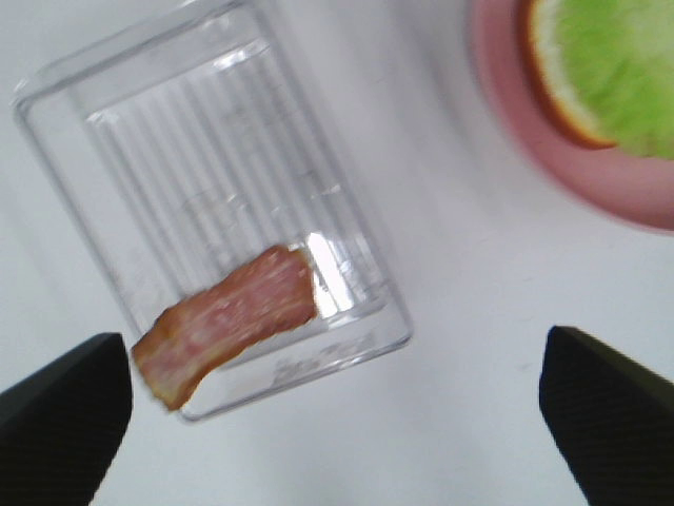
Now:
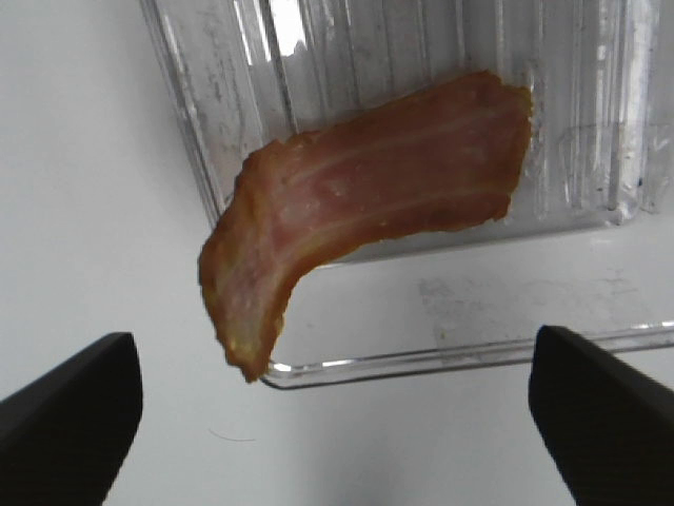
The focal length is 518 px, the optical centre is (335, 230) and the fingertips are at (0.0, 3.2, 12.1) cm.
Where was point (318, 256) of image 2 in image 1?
[219, 359]
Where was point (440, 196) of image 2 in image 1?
[277, 312]
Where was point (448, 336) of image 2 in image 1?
[281, 379]
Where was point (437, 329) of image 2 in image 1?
[276, 378]
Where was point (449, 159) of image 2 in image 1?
[276, 292]
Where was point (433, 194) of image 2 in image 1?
[273, 312]
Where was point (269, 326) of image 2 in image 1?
[183, 390]
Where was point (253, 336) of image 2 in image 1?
[171, 390]
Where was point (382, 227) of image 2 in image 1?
[252, 335]
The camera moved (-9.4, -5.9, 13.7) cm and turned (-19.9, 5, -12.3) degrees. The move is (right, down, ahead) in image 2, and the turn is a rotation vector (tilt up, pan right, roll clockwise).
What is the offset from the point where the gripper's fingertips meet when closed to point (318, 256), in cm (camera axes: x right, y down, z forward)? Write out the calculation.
In image 1: (219, 359)
Lens distortion: small
Without the rotation = (219, 359) rotated by (19.9, -5, 12.3) degrees = (167, 146)
Parallax in x = 167 - 318 = -151 px
Pixels from centre = 167 - 335 = -168 px
Depth = (focal length * move right - pixels from centre * move ahead) / parallax = (518 * (-9.4) - (-168) * 13.7) / (-151) = (-4869.2 - (-2301.6)) / (-151) = -2567.6 / (-151) = 17.0 cm
Right of the camera = (x - centre x) * depth / focal length = (318 - 335) * 17.0 / 518 = -0.6 cm
Down from the camera = (y - centre y) * depth / focal length = (256 - 230) * 17.0 / 518 = 0.9 cm
Offset = (right, down, depth) - fingertips = (-0.6, 0.9, 17.0) - (0.0, 3.2, 12.1) = (-0.6, -2.3, 4.9) cm
Between the fingers? no
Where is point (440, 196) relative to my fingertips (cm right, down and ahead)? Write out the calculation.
In image 1: (277, 312)
Lens distortion: small
Without the rotation = (277, 312) rotated by (19.9, -5, 12.3) degrees = (233, 112)
Parallax in x = 233 - 440 = -207 px
Pixels from centre = 233 - 335 = -102 px
Depth = (focal length * move right - pixels from centre * move ahead) / parallax = (518 * (-9.4) - (-102) * 13.7) / (-207) = (-4869.2 - (-1397.4)) / (-207) = -3471.8 / (-207) = 16.8 cm
Right of the camera = (x - centre x) * depth / focal length = (440 - 335) * 16.8 / 518 = 3.4 cm
Down from the camera = (y - centre y) * depth / focal length = (196 - 230) * 16.8 / 518 = -1.1 cm
Offset = (right, down, depth) - fingertips = (3.4, -1.1, 16.8) - (0.0, 3.2, 12.1) = (3.4, -4.3, 4.7) cm
Between the fingers? no
